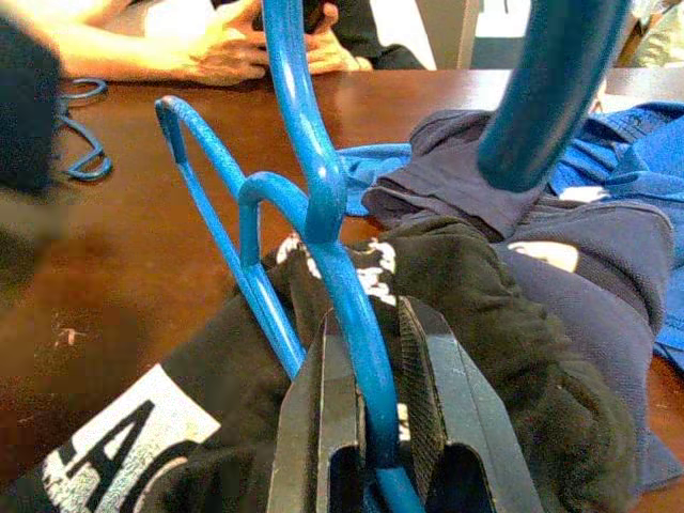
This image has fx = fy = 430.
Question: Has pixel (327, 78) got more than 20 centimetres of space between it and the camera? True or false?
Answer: true

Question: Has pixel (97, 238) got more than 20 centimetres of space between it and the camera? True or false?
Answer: true

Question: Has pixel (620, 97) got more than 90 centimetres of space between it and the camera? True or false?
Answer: false

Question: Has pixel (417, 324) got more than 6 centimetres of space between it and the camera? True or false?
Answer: true

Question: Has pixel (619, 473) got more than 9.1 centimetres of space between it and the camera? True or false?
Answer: true

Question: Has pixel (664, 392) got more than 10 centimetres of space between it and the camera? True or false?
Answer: true

